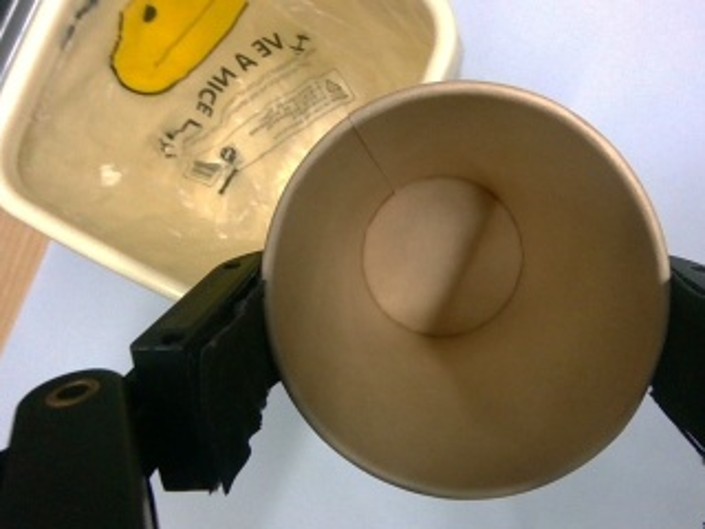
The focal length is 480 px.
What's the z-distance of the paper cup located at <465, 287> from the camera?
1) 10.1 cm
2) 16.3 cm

2

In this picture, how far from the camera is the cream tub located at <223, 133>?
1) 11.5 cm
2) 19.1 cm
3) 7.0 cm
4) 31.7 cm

4

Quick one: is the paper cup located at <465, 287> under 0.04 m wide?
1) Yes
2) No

2

